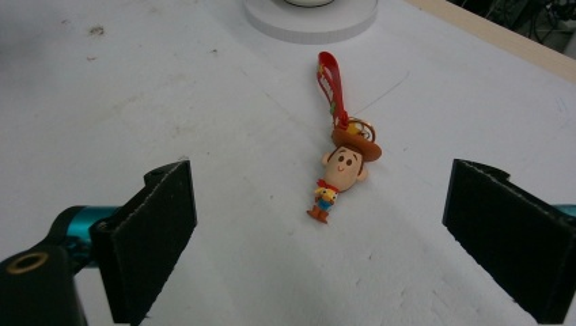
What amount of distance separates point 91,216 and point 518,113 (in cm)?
32.8

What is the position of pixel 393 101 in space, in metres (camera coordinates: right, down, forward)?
(0.100, -0.058, 0.278)

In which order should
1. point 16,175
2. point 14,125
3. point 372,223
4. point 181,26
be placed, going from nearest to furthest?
point 372,223
point 16,175
point 14,125
point 181,26

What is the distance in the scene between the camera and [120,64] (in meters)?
0.32

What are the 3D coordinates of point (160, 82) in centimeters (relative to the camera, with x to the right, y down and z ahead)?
(-12.9, -8.2, 30.0)

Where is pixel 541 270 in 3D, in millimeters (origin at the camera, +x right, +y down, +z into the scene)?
(56, 24, 65)

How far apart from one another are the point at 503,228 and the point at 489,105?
0.815 ft

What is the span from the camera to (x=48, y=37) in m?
0.35

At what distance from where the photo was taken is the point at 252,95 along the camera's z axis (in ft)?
0.93

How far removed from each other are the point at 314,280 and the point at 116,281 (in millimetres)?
146

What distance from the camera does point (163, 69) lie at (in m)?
0.31

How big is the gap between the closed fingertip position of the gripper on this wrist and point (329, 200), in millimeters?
100

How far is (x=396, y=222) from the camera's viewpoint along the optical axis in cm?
21.0

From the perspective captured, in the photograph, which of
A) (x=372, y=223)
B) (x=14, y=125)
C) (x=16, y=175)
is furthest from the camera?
(x=14, y=125)

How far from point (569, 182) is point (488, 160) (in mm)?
58

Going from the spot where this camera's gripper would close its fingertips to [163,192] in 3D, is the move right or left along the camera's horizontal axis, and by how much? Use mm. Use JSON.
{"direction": "left", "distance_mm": 42}

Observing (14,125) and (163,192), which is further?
(14,125)

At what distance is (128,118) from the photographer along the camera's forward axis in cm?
27.2

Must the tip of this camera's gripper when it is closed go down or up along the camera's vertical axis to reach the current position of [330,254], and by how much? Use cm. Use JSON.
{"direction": "down", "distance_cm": 5.5}

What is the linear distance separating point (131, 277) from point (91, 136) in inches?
9.69

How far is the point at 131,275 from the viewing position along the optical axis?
0.212 ft

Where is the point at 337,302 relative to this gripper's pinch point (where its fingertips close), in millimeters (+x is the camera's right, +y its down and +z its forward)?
(22, 79, 68)

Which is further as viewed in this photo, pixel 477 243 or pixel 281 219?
pixel 281 219

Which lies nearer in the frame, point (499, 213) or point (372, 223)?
point (499, 213)

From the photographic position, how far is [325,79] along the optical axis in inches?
10.88

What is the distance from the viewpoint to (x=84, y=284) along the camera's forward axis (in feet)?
0.62

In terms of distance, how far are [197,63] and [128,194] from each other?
161 millimetres
